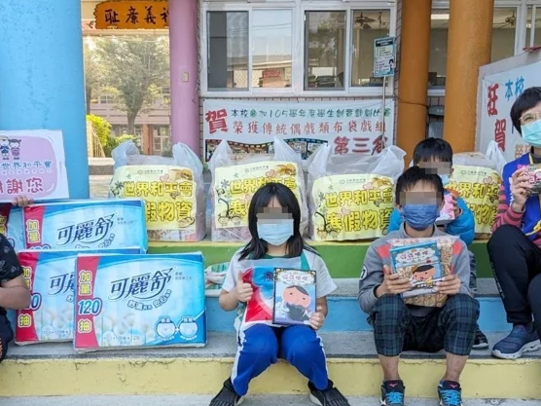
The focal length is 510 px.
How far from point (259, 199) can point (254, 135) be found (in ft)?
18.2

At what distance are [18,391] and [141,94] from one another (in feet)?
105

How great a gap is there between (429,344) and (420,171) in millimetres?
808

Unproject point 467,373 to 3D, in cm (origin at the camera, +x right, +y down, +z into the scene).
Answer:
(92, 80, 249)

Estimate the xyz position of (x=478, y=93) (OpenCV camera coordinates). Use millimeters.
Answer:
(2164, -1140, 5520)

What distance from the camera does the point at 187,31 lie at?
704 centimetres

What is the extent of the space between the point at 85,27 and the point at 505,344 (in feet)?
44.6

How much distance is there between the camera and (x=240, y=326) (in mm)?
2354

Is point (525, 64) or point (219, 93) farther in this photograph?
point (219, 93)

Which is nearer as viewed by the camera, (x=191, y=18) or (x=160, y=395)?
(x=160, y=395)

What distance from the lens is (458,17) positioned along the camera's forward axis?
5.15 m

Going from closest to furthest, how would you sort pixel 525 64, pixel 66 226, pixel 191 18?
pixel 66 226 → pixel 525 64 → pixel 191 18

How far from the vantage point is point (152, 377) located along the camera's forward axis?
244 centimetres

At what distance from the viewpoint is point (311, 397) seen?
2.42m

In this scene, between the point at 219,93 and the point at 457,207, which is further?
the point at 219,93

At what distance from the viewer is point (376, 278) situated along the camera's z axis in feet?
8.07

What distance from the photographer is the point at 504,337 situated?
2734 mm

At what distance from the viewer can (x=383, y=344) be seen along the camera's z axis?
232cm

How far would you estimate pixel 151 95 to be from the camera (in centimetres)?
3302

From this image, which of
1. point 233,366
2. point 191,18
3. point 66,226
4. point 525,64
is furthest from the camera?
point 191,18

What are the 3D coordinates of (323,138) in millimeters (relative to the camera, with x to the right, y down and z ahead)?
(794, -970, 7825)

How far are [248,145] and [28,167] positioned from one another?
5.20 metres

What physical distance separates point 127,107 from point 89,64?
3.74 m
